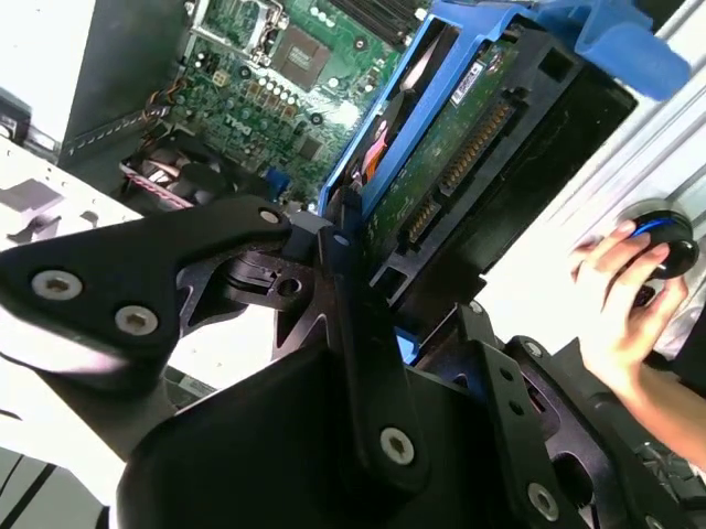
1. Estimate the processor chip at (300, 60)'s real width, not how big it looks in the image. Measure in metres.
~0.041 m
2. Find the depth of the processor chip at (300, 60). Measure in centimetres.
~37.6 cm
